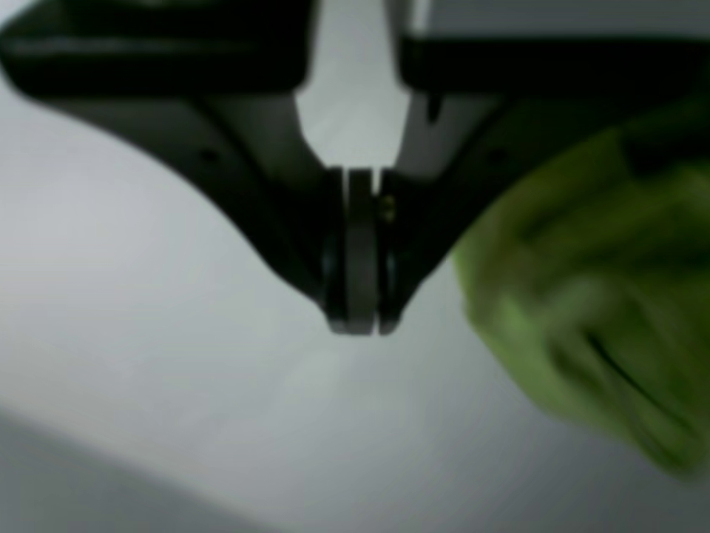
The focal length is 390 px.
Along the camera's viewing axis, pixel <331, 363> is 234 mm out.
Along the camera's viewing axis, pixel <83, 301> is 198 mm out.
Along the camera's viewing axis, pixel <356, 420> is 252 mm out.
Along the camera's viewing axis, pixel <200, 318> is 211 mm out.
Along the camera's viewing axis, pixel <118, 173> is 180 mm out.
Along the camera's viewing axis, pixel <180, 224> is 192 mm out.
